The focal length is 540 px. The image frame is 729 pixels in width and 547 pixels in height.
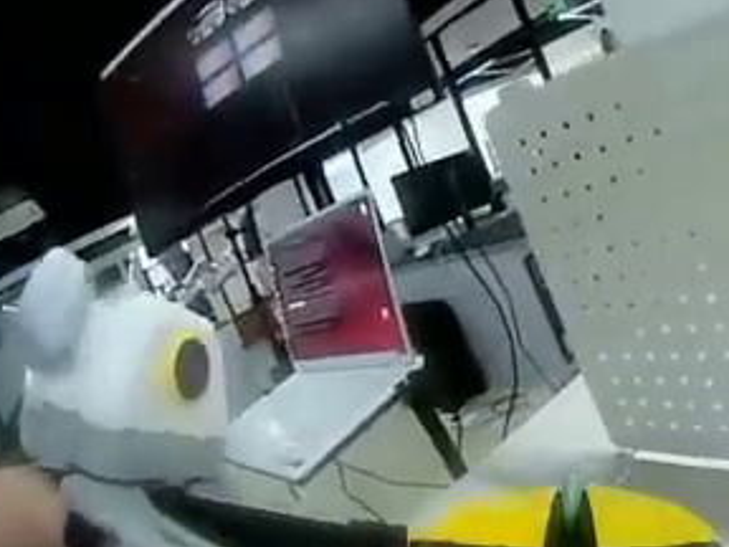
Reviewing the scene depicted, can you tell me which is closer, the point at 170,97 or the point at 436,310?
the point at 170,97

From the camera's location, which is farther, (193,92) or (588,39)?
(588,39)

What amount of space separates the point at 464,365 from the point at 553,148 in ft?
8.10

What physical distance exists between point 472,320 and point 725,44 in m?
2.53

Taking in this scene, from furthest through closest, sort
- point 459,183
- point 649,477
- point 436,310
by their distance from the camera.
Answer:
point 459,183, point 436,310, point 649,477

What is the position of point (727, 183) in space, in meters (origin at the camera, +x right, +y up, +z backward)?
(0.230, 0.058, -0.283)

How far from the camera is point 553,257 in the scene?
0.45 m

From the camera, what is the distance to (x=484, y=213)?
3.02 meters

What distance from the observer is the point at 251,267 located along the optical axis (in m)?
4.59

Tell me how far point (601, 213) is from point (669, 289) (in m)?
0.08

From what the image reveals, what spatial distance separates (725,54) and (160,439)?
13.80 inches

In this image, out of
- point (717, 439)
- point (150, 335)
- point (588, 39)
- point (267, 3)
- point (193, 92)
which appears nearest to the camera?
point (150, 335)

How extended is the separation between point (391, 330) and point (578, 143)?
1.415 feet

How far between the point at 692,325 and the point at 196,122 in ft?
2.37

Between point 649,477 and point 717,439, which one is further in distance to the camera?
point 649,477

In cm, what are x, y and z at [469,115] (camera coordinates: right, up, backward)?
(93.4, 146.9, -476.4)

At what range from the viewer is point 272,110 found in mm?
709

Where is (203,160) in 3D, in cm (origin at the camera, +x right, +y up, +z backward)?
(-25.8, 16.2, -79.3)

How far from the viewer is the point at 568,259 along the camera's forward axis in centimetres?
43.6

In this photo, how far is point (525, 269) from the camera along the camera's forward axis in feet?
7.79

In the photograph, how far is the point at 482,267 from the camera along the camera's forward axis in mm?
2553

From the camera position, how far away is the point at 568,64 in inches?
142.86

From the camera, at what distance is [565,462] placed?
1.761 ft
